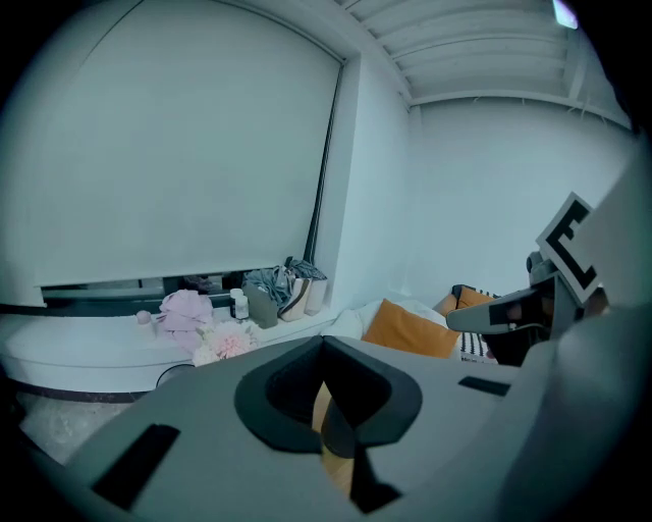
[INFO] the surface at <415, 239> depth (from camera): 1480 mm
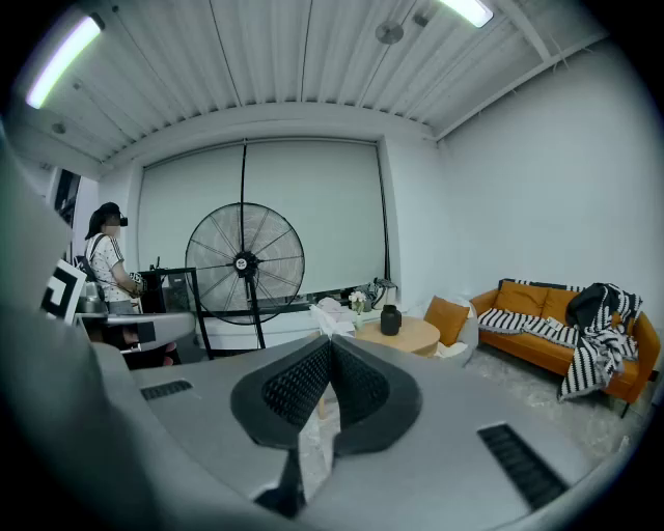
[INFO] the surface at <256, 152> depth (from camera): 1483 mm
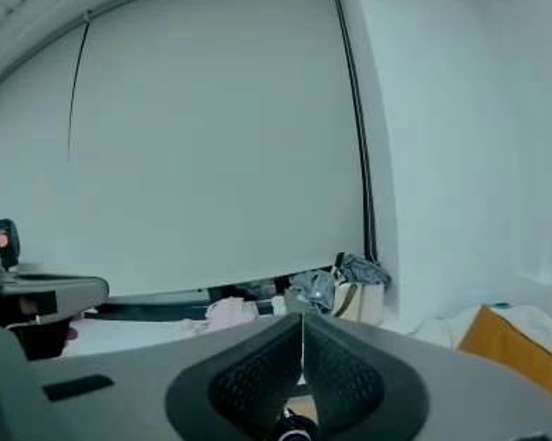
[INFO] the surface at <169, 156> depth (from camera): 1028 mm
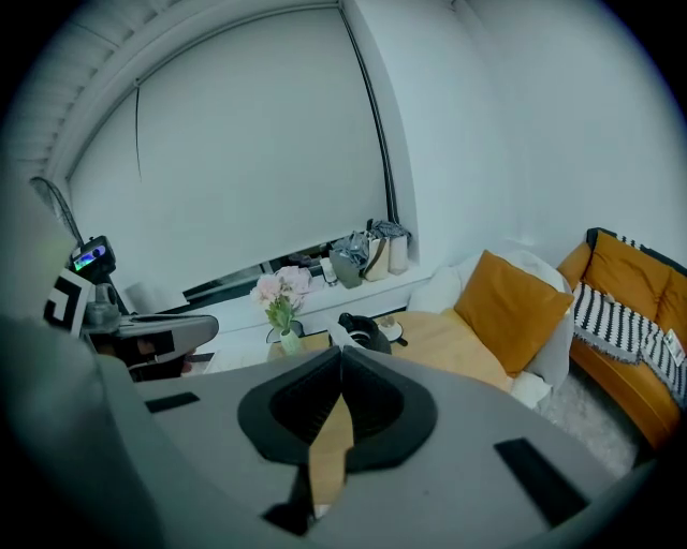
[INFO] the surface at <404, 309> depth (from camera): 1087 mm
